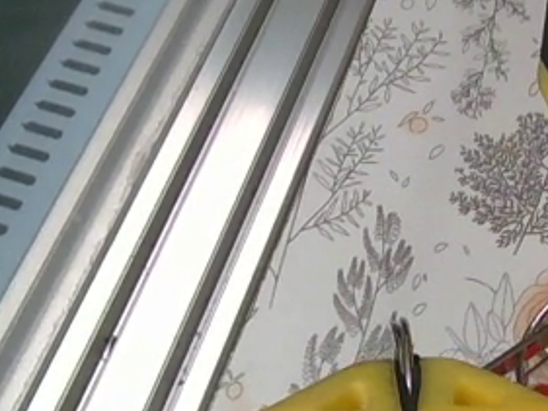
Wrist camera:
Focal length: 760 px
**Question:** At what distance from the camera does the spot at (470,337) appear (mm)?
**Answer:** 272 millimeters

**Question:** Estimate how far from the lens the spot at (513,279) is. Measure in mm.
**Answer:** 277 millimeters

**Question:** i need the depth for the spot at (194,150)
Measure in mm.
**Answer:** 322 millimeters

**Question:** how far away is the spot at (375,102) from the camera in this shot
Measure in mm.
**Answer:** 315 millimeters

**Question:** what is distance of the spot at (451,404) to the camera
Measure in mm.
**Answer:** 81 millimeters

